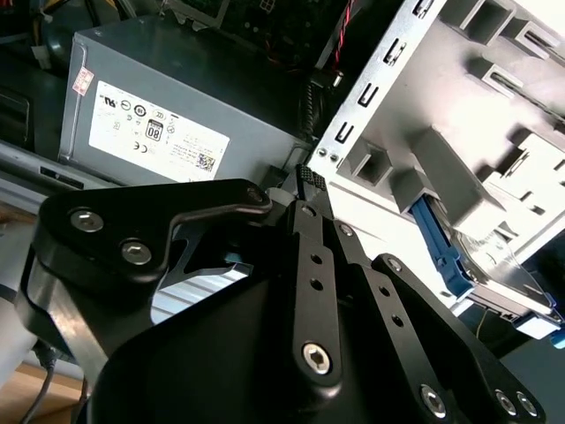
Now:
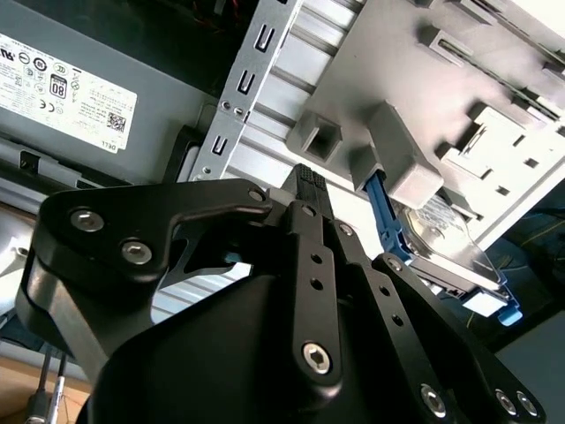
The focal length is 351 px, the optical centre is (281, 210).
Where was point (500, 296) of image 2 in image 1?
[553, 320]
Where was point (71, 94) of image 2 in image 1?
[165, 137]
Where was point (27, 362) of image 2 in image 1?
[59, 372]
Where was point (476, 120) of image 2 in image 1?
[519, 146]
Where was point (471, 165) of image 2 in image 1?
[512, 188]
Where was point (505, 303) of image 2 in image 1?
[558, 327]
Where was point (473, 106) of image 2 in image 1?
[517, 132]
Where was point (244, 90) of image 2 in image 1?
[340, 139]
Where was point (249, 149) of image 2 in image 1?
hidden
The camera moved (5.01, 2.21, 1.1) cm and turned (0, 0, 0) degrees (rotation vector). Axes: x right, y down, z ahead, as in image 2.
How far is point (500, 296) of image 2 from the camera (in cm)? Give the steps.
Match in image 1: (553, 320)
Lens distortion: small
With the camera's turn undone = (553, 320) rotated by (0, 0, 0) degrees = (553, 320)
Disparity in x = 553 - 500 = 53 px
Pixels from centre = 553 - 281 = 272 px
Depth = (focal length * move right - pixels from centre * move ahead) / disparity = (351 * 5.01 - 272 * 1.1) / 53 = (1758.51 - 299.2) / 53 = 1459.31 / 53 = 27.5 cm
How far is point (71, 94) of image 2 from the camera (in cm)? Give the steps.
Match in image 1: (165, 137)
Lens distortion: small
With the camera's turn undone = (165, 137) rotated by (0, 0, 0) degrees = (165, 137)
Disparity in x = 165 - 71 = 94 px
Pixels from centre = 165 - 281 = -116 px
Depth = (focal length * move right - pixels from centre * move ahead) / disparity = (351 * 5.01 - (-116) * 1.1) / 94 = (1758.51 - (-127.6)) / 94 = 1886.11 / 94 = 20.1 cm
